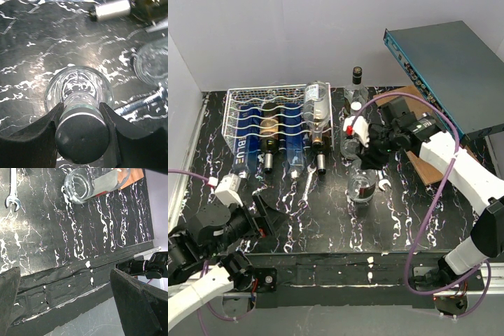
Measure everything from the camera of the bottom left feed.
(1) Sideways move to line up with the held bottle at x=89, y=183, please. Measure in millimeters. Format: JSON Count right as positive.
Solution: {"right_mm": 64}
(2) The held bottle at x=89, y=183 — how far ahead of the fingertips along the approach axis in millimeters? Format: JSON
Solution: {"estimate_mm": 332}
